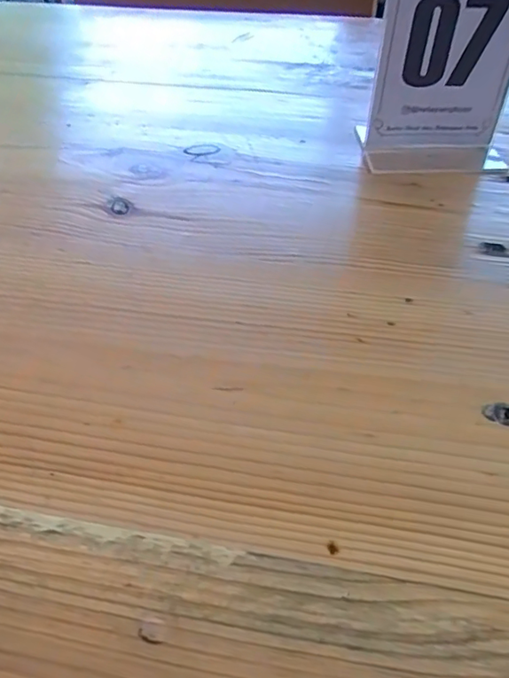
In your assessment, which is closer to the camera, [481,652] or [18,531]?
[481,652]

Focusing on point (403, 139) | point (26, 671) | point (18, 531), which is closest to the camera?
point (26, 671)

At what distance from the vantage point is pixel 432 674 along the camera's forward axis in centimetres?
14.8

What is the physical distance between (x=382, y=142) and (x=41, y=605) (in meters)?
0.307

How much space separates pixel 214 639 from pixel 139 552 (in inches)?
1.30

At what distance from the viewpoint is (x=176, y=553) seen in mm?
170

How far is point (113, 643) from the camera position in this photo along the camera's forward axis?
15.2cm

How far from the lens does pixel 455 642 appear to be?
0.154 m

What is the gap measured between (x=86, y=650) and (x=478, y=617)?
0.106 m

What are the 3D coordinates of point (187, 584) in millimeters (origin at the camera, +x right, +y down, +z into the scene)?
(-19, 70, 164)

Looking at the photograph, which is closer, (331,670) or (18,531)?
(331,670)

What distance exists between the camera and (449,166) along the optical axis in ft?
1.090

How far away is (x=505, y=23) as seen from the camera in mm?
294

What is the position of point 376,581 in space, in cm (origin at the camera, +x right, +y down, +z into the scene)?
(3.5, 6.9, 16.5)

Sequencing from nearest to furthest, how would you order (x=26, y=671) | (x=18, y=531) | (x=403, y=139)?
(x=26, y=671)
(x=18, y=531)
(x=403, y=139)

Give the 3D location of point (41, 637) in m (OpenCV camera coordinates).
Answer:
(-0.057, 0.080, 0.152)

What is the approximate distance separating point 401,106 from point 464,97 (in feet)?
0.119

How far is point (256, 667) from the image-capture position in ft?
0.489

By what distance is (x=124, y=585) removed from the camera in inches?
6.40

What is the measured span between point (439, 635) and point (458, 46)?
11.30 inches

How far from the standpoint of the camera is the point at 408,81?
319 millimetres

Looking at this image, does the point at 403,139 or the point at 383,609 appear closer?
the point at 383,609
